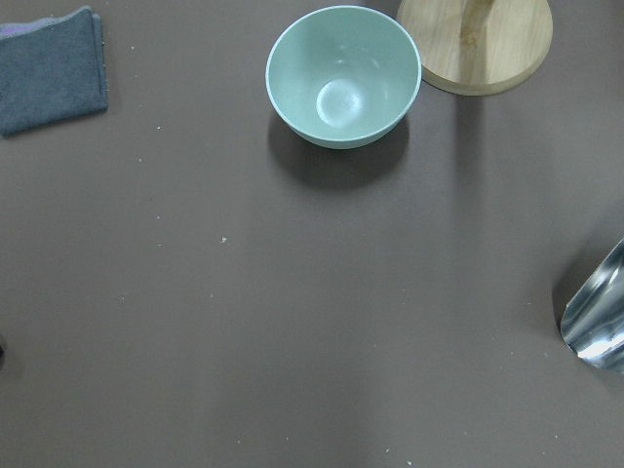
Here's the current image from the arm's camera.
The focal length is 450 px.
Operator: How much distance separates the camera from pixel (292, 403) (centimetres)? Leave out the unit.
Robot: 38.1
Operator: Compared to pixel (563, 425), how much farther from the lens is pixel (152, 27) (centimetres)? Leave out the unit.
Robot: 12.7
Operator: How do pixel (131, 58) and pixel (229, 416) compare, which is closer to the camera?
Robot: pixel (229, 416)
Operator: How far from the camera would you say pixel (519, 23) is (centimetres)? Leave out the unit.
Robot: 43.5
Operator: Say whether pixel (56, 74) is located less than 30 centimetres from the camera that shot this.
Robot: No.
